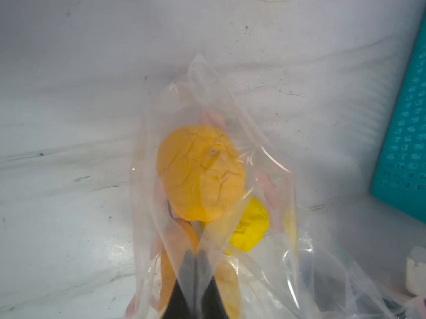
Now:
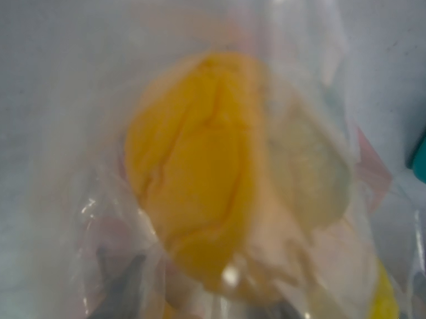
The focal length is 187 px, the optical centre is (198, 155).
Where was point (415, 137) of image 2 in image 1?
[369, 173]
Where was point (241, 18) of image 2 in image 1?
[267, 109]
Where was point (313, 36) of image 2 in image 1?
[296, 117]
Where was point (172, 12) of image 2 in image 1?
[244, 106]
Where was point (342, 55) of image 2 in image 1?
[311, 125]
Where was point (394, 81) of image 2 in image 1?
[343, 139]
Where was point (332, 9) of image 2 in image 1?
[303, 108]
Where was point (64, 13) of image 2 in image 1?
[214, 105]
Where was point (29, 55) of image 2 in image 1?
[202, 115]
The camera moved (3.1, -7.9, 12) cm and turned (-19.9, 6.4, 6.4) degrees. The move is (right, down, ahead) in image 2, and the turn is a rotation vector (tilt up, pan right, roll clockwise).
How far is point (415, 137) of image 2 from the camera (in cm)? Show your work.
Same point in image 1: (369, 173)
Lens distortion: small
Corrected for the turn = (369, 173) rotated by (19.9, -6.4, -6.4) degrees = (338, 91)
Shift in x = 338 - 415 = -77 px
Pixels from centre = 338 - 198 = 140 px
Depth = (focal length * move right - pixels from centre * move ahead) / shift = (187 * 3.1 - 140 * 12) / (-77) = (579.7 - 1680) / (-77) = -1100.3 / (-77) = 14.3 cm
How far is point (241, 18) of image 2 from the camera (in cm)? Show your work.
Same point in image 1: (267, 109)
Lens distortion: small, but non-square pixels can throw off triangulation
Depth: about 7.8 cm
